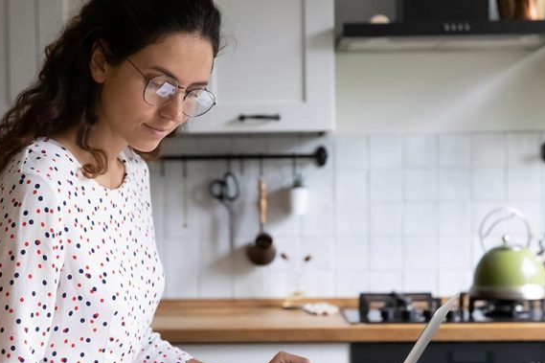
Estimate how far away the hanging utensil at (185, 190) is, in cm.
371.3
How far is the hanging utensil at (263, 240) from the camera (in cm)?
364.8
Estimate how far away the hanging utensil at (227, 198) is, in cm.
370.3
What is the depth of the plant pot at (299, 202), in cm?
360.2
